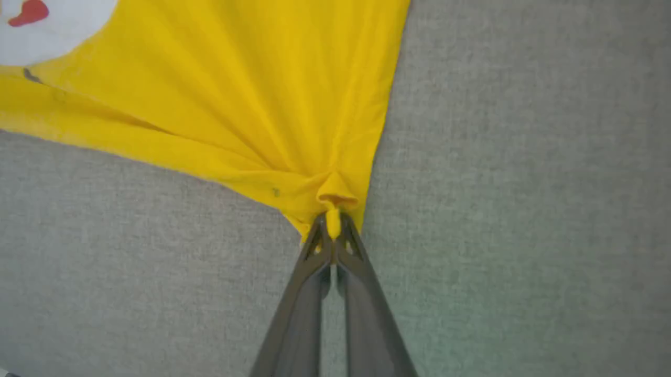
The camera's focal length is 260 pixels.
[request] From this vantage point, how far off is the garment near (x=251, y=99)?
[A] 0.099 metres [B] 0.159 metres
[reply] [A]
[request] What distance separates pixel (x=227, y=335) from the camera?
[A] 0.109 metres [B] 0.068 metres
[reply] [A]
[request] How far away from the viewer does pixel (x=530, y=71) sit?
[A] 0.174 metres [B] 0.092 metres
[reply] [B]
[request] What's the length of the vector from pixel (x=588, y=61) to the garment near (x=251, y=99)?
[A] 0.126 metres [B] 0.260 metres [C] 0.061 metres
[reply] [A]
